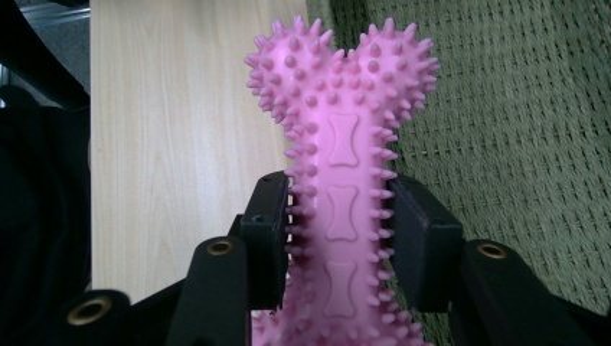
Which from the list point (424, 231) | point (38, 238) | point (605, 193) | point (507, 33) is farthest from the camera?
point (38, 238)

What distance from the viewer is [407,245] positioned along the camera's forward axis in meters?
0.075

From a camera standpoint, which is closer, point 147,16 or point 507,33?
point 507,33

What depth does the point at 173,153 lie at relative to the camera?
30.5 cm

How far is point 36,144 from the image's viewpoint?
38.7 centimetres

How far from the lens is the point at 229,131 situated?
0.305 metres

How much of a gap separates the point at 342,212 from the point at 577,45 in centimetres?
35.3

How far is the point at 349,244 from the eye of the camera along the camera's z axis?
73 millimetres

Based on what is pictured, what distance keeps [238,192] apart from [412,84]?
0.765 ft

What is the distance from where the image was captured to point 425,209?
71 millimetres

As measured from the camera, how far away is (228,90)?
31.6cm

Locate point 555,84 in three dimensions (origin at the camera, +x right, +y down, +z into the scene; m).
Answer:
(0.230, -0.081, 0.285)

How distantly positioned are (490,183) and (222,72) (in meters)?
0.274

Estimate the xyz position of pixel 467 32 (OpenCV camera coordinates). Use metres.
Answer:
(0.159, -0.137, 0.304)

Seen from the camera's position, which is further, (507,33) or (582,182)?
(507,33)

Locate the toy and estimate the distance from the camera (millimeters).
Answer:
(342, 195), 75 millimeters

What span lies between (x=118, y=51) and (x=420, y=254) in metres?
0.385

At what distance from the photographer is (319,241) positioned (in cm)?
7.5
